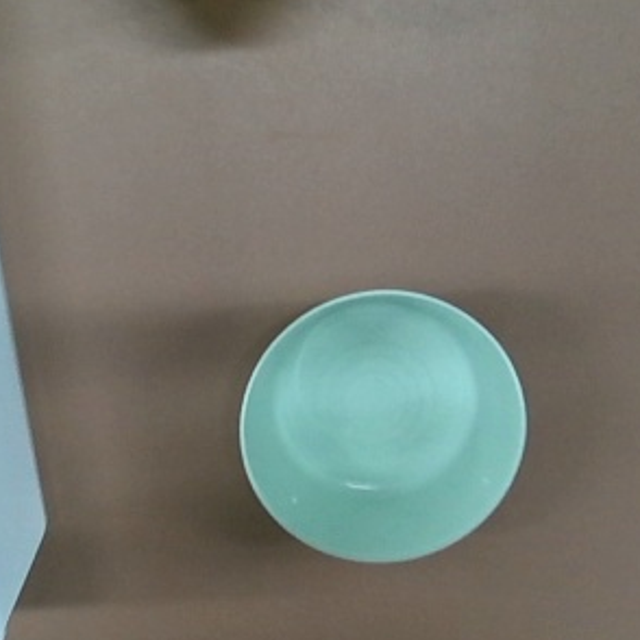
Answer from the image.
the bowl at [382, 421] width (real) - 12.7cm
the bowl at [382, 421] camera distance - 40.6cm
